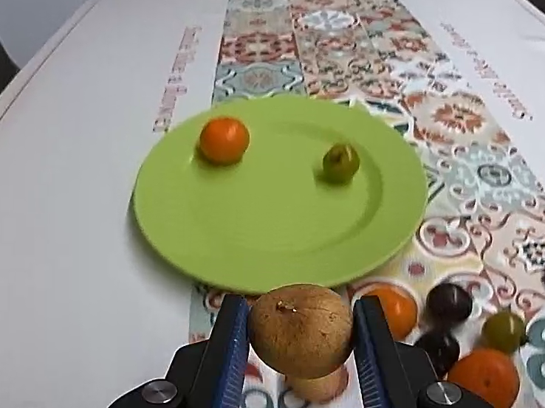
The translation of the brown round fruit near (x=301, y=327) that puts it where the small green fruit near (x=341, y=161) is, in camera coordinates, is 0.031 m right, 0.056 m up and 0.239 m forward.
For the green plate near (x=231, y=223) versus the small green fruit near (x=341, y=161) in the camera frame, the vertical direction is down.
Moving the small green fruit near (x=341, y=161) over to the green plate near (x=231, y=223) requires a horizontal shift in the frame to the left.
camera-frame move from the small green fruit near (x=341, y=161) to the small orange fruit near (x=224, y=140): 0.092 m left, 0.018 m up and 0.011 m forward
